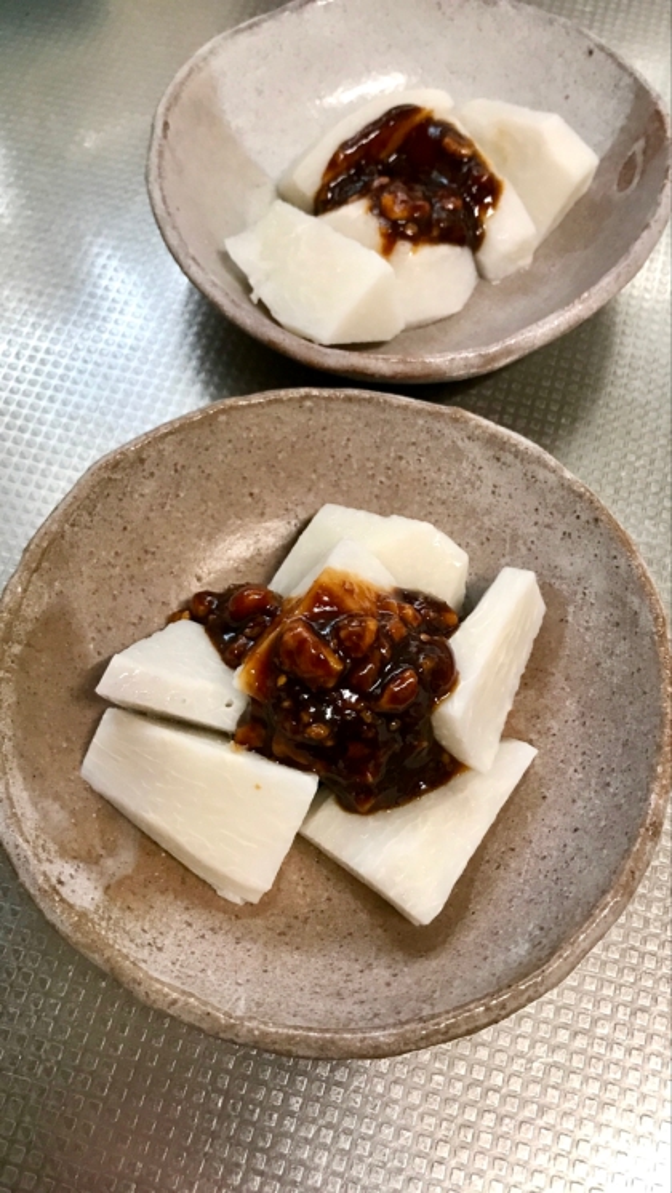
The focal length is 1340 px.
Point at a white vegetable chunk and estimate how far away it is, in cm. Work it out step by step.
Location: (200, 798)
Opposite edges: (95, 736), (287, 849)
Size in the image = sqrt((287 - 95)^2 + (849 - 736)^2) = 223 px
True size: about 4.5 cm
Depth = focal length * true size / size in the image = 1340 * 4.5 / 223 = 27.0 cm
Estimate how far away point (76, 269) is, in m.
0.40
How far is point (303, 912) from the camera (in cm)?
28.2
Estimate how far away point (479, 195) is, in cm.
37.3
